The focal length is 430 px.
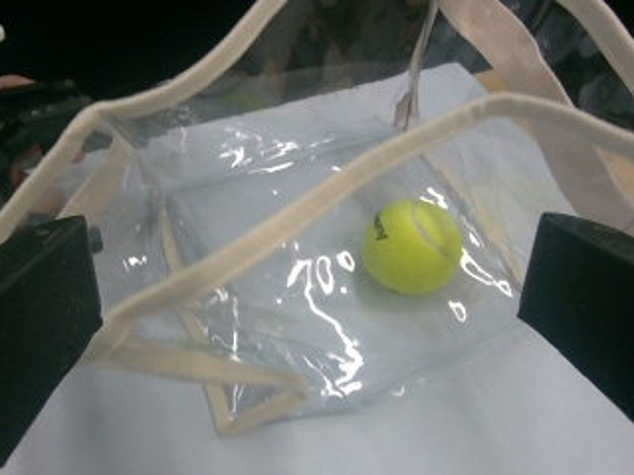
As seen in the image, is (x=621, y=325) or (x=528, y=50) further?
(x=528, y=50)

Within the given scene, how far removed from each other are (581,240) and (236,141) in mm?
350

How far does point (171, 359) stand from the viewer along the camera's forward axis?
0.15 metres

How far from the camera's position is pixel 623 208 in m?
0.20

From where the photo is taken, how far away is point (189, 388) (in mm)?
277

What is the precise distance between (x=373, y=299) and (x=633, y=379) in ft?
0.81

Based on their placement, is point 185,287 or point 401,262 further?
point 401,262

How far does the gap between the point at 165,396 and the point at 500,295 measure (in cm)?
24.8

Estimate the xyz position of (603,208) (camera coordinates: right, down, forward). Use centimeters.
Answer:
(12.9, -1.3, 20.6)

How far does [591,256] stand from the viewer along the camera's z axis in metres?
0.08

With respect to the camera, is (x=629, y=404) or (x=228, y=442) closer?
(x=629, y=404)

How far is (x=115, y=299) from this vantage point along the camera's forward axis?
0.31m

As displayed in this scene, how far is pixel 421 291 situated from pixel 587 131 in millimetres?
164

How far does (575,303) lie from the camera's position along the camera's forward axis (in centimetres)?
8.4

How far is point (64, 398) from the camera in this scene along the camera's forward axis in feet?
0.88

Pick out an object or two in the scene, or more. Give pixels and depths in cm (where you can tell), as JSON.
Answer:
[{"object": "clear plastic tote bag", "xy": [286, 297]}, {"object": "yellow-green tennis ball", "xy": [413, 244], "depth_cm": 29.2}, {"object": "white bench", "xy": [415, 436], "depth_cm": 27.5}]

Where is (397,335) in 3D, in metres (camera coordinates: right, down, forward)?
(0.055, 0.069, 0.308)

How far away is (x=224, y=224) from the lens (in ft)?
1.15
